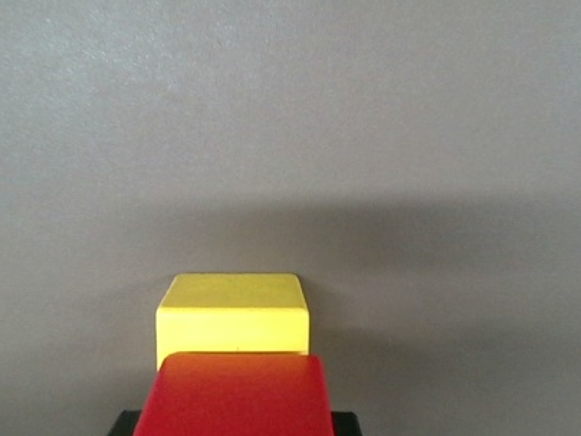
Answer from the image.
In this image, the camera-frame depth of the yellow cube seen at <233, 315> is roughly 18.0 cm.
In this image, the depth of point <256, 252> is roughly 22.5 cm.
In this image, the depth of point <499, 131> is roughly 22.3 cm.
